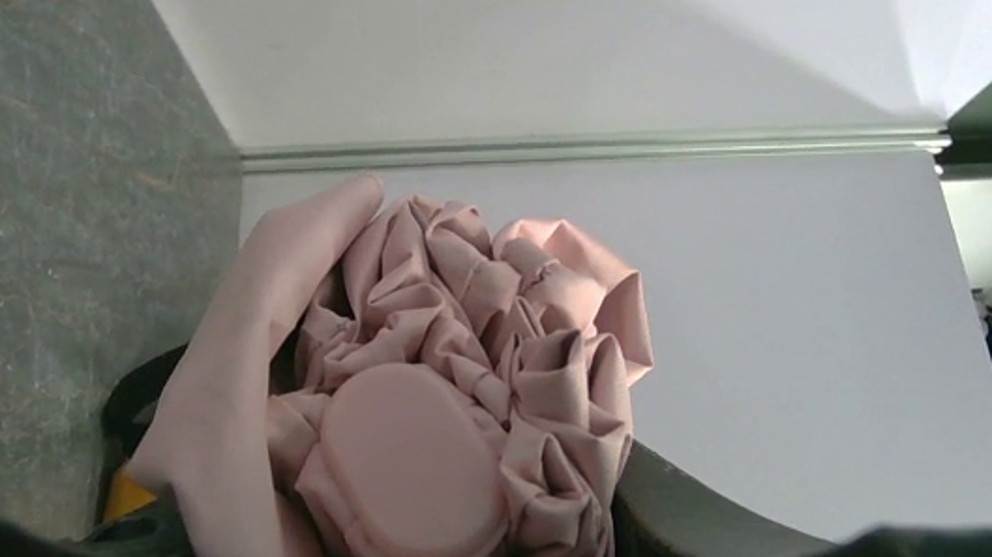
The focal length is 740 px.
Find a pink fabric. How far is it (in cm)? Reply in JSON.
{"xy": [509, 342], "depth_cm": 9.9}
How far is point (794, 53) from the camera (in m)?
0.816
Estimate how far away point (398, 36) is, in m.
0.767
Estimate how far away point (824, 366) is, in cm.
89.4
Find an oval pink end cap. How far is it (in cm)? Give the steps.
Location: (413, 464)
Edge pixels: (358, 376), (466, 556)
Size in the image = sqrt((466 - 358)^2 + (556 - 376)^2) = 210 px
Actual size ≈ 2.6 cm
Depth = focal length * actual size / size in the image = 740 * 2.6 / 210 = 9.2 cm
